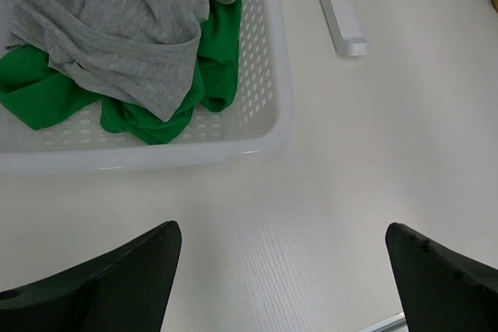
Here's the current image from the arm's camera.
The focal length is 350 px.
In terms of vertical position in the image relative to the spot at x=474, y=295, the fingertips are further up.
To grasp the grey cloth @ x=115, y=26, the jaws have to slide left.
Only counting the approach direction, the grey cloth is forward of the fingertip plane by 17 cm.
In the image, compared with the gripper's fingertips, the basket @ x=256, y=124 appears higher.
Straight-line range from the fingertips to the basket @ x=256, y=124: 19 cm.
